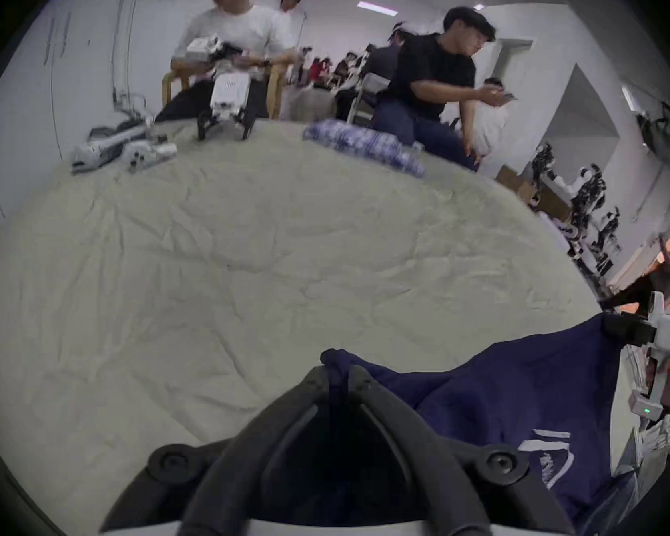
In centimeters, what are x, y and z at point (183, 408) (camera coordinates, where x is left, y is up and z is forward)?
(11.8, -10.7, 12.7)

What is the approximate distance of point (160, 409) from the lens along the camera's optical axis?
11.9cm

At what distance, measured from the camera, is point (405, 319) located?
0.233m

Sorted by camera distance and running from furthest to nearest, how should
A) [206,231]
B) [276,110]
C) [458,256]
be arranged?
[276,110]
[458,256]
[206,231]

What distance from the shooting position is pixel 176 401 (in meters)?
0.128

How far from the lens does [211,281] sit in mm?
210

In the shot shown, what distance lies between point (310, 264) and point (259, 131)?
541 mm

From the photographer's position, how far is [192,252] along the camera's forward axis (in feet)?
0.750

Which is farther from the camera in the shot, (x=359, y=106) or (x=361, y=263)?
(x=359, y=106)

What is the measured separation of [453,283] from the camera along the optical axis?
291 mm

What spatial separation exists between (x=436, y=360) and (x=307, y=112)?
2.342 meters

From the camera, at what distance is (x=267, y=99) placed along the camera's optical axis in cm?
77.1

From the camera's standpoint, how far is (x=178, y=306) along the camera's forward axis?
0.599ft

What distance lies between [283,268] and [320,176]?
9.71 inches

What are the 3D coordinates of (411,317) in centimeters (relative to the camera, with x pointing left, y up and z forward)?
(-8.5, -5.4, 23.7)

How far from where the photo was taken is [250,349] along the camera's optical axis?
17.6 centimetres

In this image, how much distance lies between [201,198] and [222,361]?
25.3 cm

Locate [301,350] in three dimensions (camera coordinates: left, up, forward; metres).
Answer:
(0.029, -0.071, 0.186)

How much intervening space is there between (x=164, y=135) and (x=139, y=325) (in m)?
0.655

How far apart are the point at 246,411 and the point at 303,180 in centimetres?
36.5

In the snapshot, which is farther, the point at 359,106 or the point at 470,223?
the point at 359,106

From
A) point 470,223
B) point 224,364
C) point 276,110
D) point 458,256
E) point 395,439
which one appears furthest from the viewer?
point 276,110
